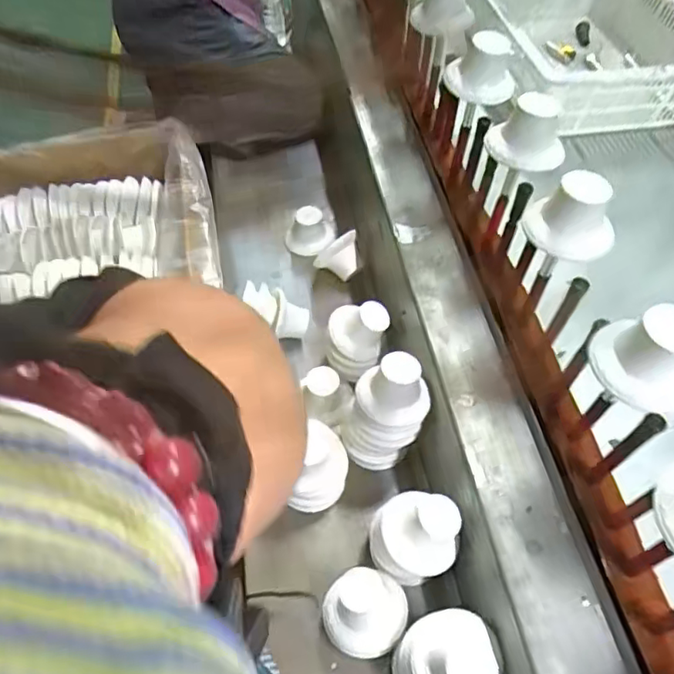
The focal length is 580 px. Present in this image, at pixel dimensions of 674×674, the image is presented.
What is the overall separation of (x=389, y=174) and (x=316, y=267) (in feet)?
0.689

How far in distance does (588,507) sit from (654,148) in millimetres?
676

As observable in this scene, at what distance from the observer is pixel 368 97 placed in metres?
1.097

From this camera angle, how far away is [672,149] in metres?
0.986

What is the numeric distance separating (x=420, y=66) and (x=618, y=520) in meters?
0.753

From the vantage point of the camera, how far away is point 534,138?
2.167ft

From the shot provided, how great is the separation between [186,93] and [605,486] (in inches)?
47.04

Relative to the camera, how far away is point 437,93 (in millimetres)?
943

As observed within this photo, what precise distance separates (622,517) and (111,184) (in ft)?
2.945

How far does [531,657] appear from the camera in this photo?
557 millimetres

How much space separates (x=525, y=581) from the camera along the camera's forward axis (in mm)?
593

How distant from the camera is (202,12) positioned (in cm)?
113.5

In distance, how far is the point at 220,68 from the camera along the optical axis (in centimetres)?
125.7

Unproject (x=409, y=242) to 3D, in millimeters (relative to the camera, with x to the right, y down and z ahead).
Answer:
(108, -141, 864)

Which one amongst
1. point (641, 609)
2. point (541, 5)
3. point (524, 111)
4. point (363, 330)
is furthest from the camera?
point (541, 5)

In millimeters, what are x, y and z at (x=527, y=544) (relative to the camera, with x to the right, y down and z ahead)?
(201, 219, 615)

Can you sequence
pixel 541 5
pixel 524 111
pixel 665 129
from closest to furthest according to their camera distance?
pixel 524 111
pixel 665 129
pixel 541 5

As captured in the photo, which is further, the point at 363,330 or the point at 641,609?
the point at 363,330

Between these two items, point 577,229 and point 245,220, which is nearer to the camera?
point 577,229

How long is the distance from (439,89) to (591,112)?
257mm

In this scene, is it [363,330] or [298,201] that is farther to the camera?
[298,201]

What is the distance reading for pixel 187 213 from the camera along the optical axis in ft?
2.893

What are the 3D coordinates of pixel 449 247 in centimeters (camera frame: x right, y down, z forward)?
(16.5, -13.1, 84.6)
